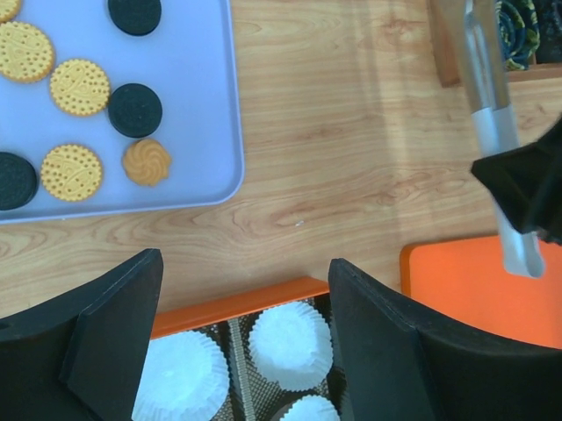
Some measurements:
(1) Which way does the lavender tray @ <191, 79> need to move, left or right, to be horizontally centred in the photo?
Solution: Right.
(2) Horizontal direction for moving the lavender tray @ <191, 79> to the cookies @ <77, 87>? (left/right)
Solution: Left.
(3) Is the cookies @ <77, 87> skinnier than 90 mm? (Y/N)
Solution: Y.
